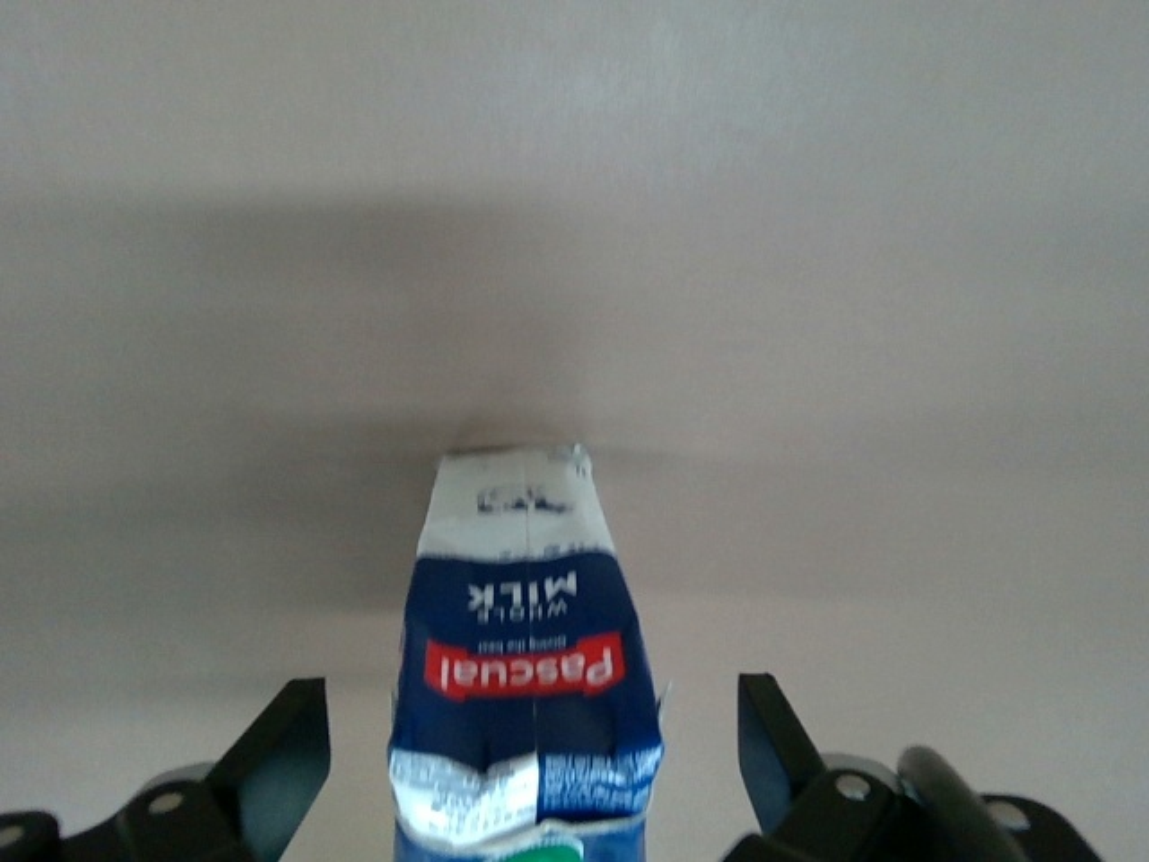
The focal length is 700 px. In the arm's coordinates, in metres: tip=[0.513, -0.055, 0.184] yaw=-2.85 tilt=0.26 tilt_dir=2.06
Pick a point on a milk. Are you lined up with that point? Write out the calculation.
Milk: at (521, 667)
Where the gripper would land: (531, 416)
Error right in the image ~ -0.003 m
Error up in the image ~ -0.011 m
Image right, in the arm's axes = (cos(yaw), sin(yaw)) = (cos(-2.85), sin(-2.85)) = (-0.958, -0.287)
Image up, in the arm's axes = (-sin(yaw), cos(yaw)) = (0.287, -0.958)
Move = error right * image right + error up * image up = -0.003 * (-0.958, -0.287) + (-0.011) * (0.287, -0.958) = (0.000, 0.011) m
Target = tip + move = (0.513, -0.055) + (0.000, 0.011) = (0.513, -0.044) m
Length of the move = sqrt(0.000**2 + 0.011**2) = 0.011 m
Lined up (within 0.02 m)? 0.011 < 0.02, so yes
